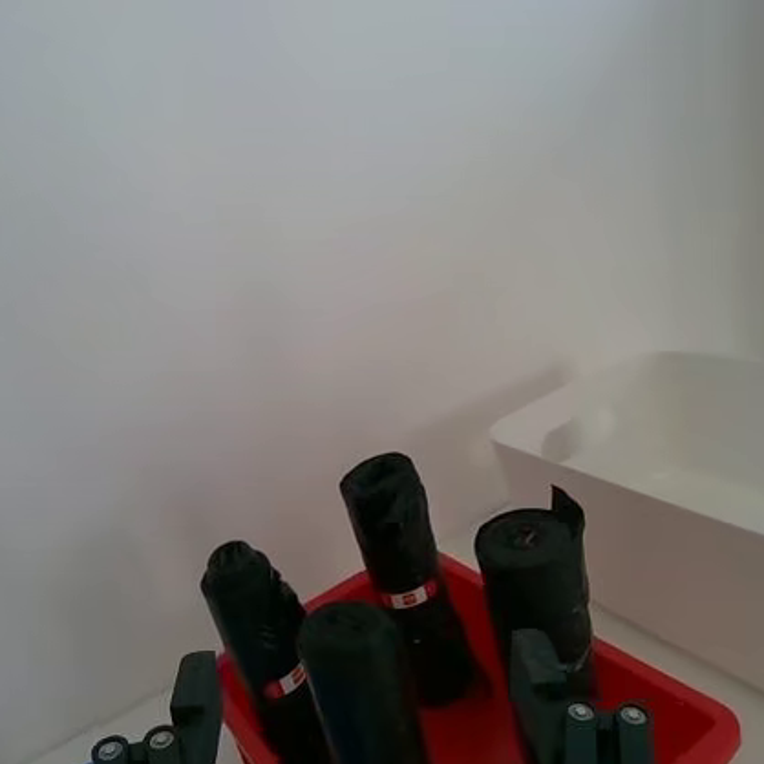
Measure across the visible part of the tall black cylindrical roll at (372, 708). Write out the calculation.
Physical size: about 3.7 cm
Edges: (322, 721), (413, 699)
Size in pixels = sqrt((413 - 322)^2 + (721 - 699)^2) = 94 px
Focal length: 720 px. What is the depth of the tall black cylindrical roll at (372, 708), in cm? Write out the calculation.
Distance = focal length * physical size / size in pixels = 720 * 3.7 / 94 = 28.3 cm
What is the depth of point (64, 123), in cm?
42.0
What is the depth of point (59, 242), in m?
0.432
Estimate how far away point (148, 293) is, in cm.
46.4
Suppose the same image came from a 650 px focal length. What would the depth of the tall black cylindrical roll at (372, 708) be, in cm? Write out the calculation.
Distance = focal length * physical size / size in pixels = 650 * 3.7 / 94 = 25.6 cm
